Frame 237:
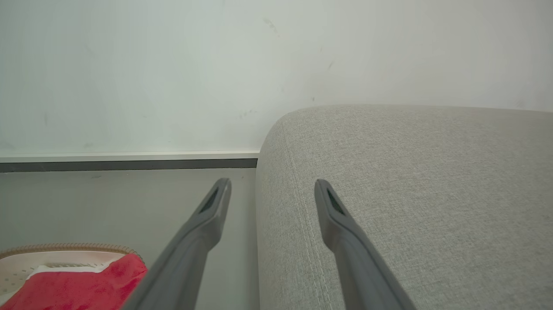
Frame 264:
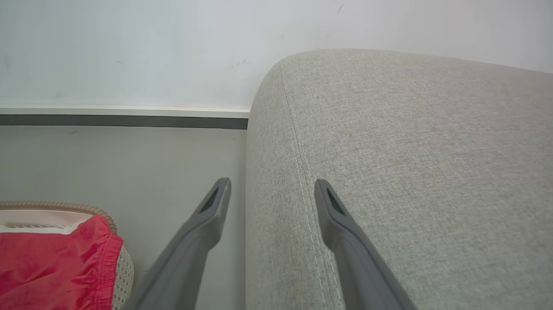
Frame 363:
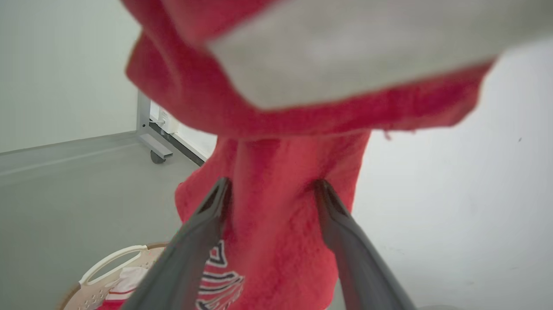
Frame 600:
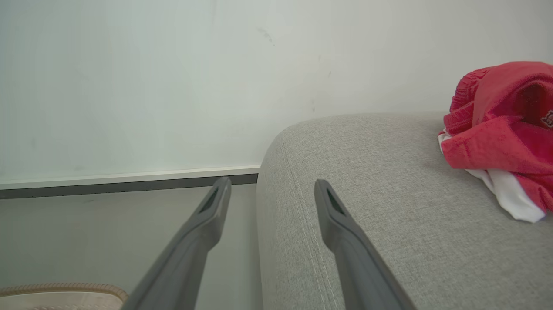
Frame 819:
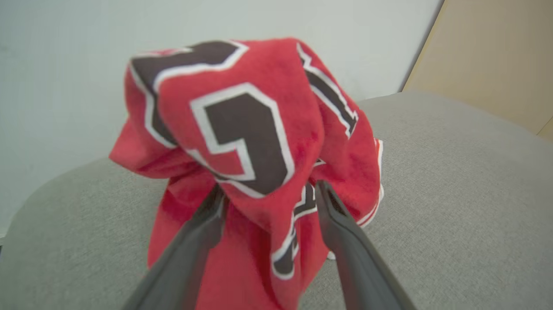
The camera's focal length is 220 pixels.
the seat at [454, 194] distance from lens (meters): 0.232
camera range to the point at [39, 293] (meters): 0.138
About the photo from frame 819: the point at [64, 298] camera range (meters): 0.133
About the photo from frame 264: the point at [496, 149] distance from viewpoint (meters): 0.151
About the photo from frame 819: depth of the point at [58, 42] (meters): 0.334
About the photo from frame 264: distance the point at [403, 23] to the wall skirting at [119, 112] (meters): 0.772
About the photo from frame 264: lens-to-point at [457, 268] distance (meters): 0.100
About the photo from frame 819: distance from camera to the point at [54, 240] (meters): 0.167
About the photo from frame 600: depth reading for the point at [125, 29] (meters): 0.440
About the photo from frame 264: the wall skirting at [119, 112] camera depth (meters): 0.600
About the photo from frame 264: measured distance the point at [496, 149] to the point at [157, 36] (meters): 0.613
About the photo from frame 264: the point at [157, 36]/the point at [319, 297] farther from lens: point at [157, 36]
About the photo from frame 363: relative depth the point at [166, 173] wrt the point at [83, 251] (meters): 0.352
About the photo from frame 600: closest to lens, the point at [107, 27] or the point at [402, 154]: point at [402, 154]
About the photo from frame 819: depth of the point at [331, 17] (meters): 0.605
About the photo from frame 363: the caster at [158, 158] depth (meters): 0.854
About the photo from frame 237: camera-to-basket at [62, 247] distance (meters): 0.336
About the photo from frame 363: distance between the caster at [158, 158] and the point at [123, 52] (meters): 0.382
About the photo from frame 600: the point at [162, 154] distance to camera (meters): 0.611
